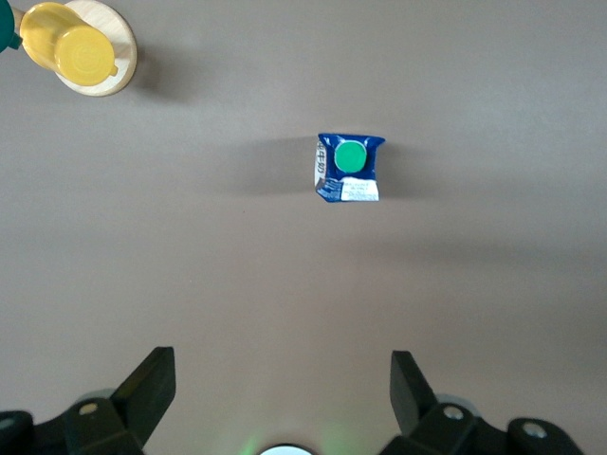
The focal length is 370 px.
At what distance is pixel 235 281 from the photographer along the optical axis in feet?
2.05

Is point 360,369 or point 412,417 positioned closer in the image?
point 412,417

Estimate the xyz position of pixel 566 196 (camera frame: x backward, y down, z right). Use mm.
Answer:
(-575, -55, 411)

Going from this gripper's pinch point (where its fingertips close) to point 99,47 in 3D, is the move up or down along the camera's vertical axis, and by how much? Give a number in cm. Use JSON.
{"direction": "up", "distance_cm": 27.1}

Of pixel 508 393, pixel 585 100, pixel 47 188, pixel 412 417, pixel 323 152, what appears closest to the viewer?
pixel 412 417

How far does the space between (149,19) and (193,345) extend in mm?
530

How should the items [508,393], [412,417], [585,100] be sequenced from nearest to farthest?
1. [412,417]
2. [585,100]
3. [508,393]

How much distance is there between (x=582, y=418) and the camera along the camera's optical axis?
668 millimetres

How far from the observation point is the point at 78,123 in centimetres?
57.0

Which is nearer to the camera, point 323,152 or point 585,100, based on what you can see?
point 323,152

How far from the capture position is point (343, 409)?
0.68 meters

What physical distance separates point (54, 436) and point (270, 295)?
1.748 feet

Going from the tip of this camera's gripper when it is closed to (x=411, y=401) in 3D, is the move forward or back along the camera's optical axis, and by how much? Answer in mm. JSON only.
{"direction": "back", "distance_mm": 43}

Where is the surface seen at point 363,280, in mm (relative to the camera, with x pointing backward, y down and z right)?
(-618, 82, 96)

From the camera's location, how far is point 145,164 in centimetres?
58.2

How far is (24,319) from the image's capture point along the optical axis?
653 millimetres

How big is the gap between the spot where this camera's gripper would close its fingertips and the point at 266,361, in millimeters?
529

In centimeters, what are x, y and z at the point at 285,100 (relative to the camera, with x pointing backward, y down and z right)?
(-55.4, -19.7, -3.1)

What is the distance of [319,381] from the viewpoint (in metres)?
0.67

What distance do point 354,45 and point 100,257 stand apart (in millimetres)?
534

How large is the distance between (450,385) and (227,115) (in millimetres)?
603

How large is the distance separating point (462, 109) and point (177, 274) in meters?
0.53

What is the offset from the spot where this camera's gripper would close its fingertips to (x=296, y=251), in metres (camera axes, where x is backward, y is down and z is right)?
(-0.446, -0.029, -0.006)

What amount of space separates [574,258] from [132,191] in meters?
0.73

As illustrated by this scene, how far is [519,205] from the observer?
0.58m

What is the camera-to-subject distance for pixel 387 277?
61.6 centimetres
